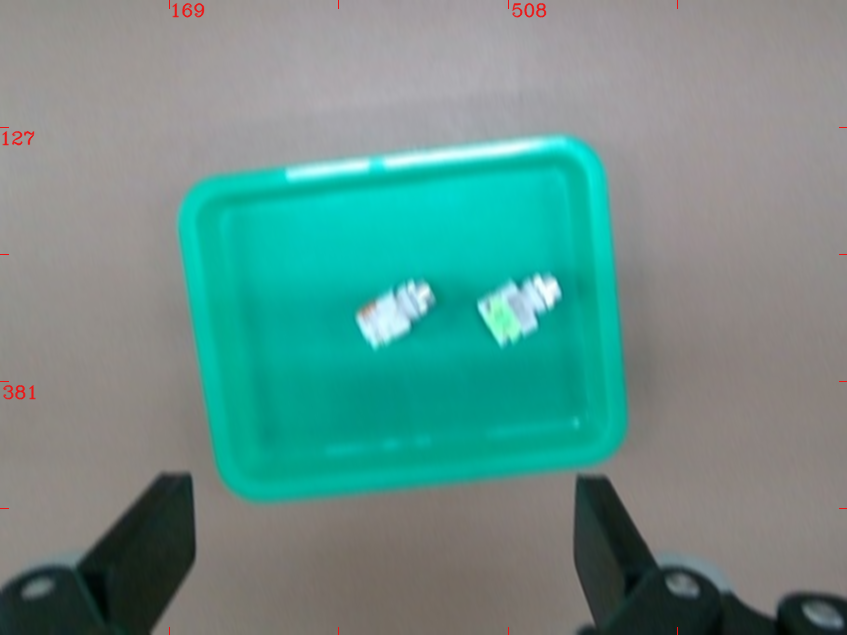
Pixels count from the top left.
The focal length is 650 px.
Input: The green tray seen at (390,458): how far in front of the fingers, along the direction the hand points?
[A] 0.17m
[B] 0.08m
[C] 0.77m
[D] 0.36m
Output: D
